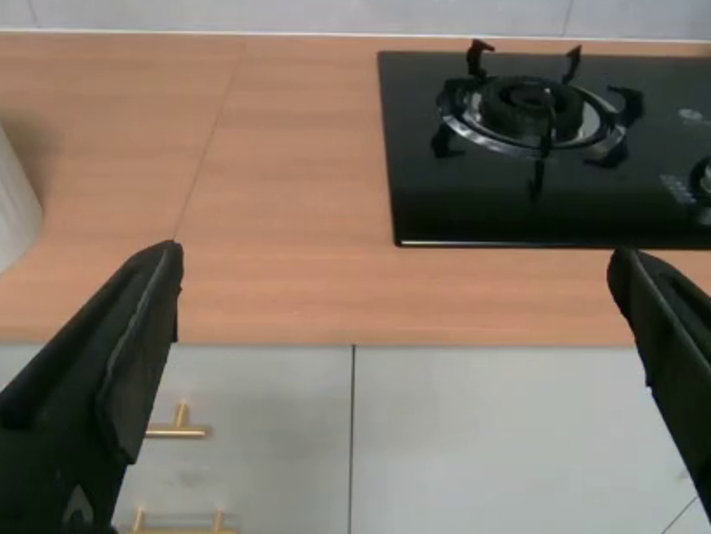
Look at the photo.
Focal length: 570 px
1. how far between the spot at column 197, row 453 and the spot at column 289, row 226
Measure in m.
0.267
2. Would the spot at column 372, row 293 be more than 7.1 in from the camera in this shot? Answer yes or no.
Yes.
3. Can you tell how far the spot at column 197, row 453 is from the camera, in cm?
58.6
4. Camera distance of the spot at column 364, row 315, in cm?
43.2
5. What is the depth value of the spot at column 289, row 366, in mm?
473
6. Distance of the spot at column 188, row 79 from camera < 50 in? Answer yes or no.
Yes.
